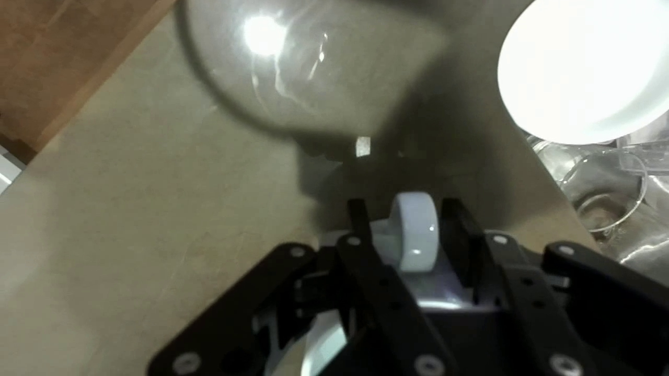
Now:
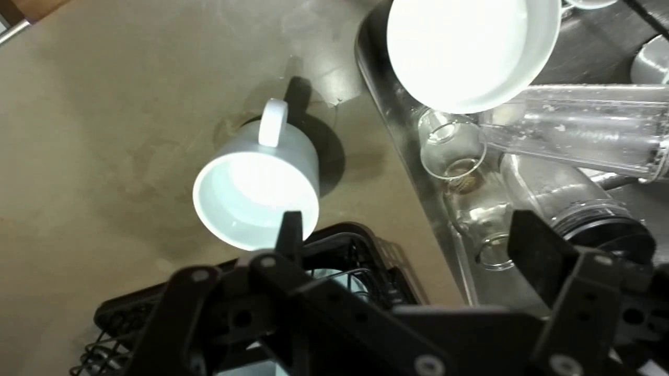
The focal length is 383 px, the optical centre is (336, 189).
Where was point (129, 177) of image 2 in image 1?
hidden
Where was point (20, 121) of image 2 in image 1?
[25, 308]
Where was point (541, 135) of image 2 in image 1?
out of view
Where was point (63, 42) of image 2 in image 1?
[62, 186]
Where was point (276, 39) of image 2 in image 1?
[371, 100]
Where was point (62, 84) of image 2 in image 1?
[71, 246]
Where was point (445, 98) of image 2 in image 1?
[581, 125]
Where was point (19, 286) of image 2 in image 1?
out of view
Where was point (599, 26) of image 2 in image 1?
out of view
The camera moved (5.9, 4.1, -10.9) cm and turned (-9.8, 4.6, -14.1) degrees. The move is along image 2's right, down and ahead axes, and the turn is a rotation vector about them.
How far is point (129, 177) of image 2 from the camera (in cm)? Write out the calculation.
In image 1: hidden, so can't triangulate
Depth: about 35.3 cm
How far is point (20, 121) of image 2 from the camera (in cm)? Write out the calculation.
In image 1: (25, 308)
Lens distortion: small
Without the rotation = (25, 308) rotated by (9.8, -4.6, 14.1) degrees = (-35, 160)
Disparity in x = -35 - 20 = -55 px
Pixels from centre = -35 - 336 = -371 px
Depth = (focal length * move right - pixels from centre * move ahead) / disparity = (383 * 5.9 - (-371) * (-10.9)) / (-55) = (2259.7 - 4043.9) / (-55) = -1784.2 / (-55) = 32.4 cm
